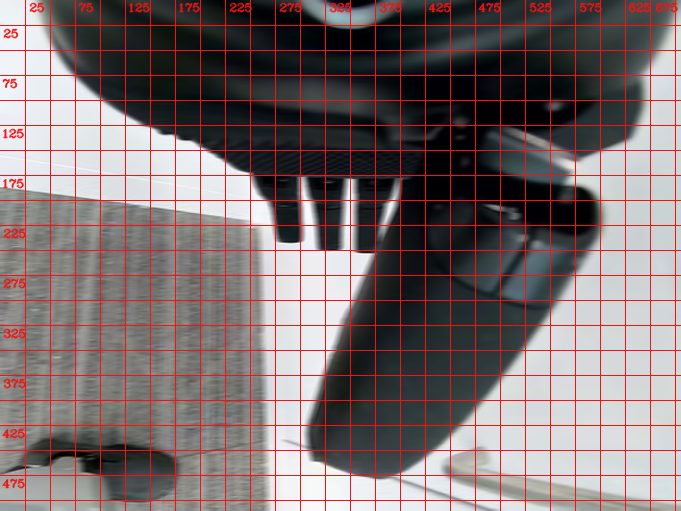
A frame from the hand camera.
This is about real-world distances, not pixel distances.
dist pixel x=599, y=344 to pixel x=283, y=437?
about 0.462 m
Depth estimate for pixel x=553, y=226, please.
about 0.035 m
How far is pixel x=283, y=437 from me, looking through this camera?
about 0.479 m
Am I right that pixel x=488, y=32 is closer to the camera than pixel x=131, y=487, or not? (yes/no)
yes
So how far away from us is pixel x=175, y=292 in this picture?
about 0.549 m
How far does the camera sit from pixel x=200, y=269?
about 0.580 m
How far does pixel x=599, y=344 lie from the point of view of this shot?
about 0.133 m
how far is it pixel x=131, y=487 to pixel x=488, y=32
about 0.619 m
